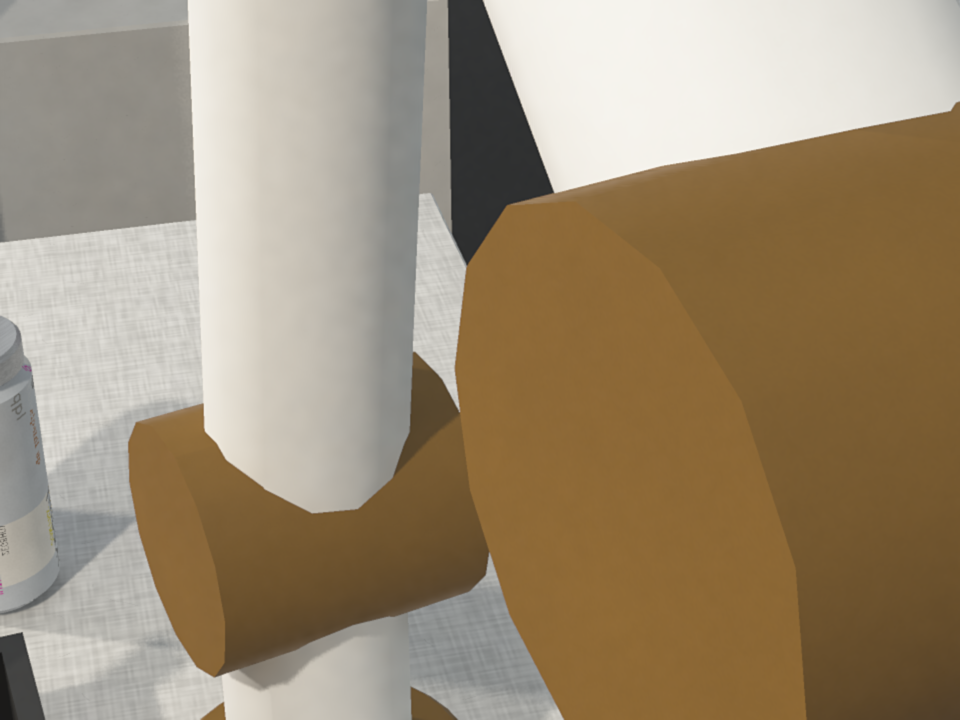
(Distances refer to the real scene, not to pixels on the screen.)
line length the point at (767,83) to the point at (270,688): 516 mm
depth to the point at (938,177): 292 mm
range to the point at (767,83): 312 mm
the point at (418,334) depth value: 1210 mm
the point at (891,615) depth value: 268 mm
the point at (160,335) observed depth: 1211 mm
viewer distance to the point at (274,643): 747 mm
